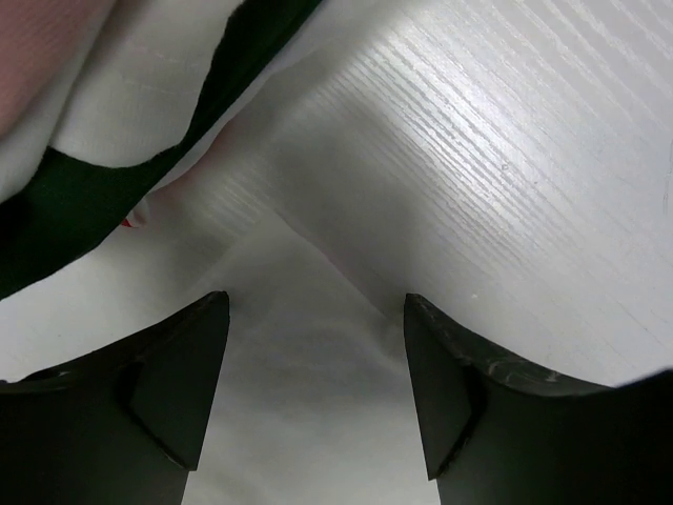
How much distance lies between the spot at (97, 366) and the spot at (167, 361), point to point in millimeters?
18 mm.
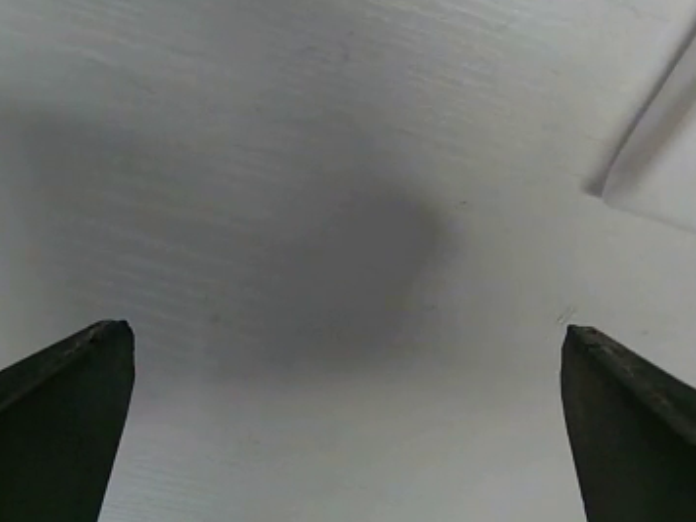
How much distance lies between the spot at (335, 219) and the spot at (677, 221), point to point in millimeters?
90 mm.
